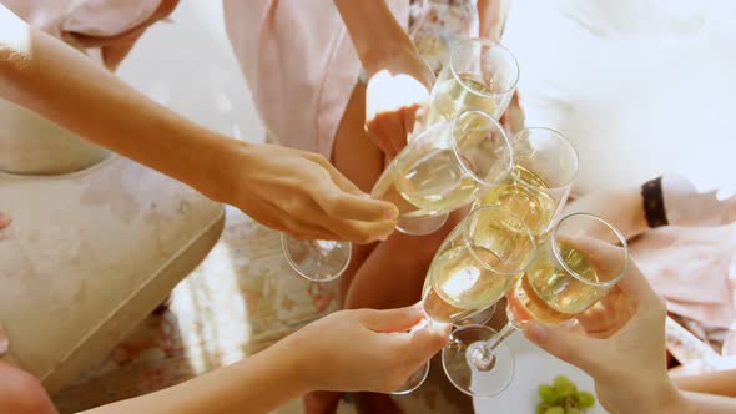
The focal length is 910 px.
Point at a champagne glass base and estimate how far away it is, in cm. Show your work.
Location: (469, 369)
Edges: (450, 337), (504, 389)
Apparent span = √((504 − 450)² + (389 − 337)²) = 75 px
True span ≈ 7.1 cm
Depth = focal length × true span / apparent span = 910 × 7.1 / 75 = 86.1 cm
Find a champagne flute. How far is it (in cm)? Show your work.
Location: (422, 185)
Edges: (297, 272), (502, 130)
Apparent span = √((502 − 297)² + (272 − 130)²) = 249 px
True span ≈ 18.4 cm
Depth = focal length × true span / apparent span = 910 × 18.4 / 249 = 67.2 cm
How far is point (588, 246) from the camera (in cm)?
65.1
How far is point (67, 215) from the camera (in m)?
0.796
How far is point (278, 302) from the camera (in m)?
1.029
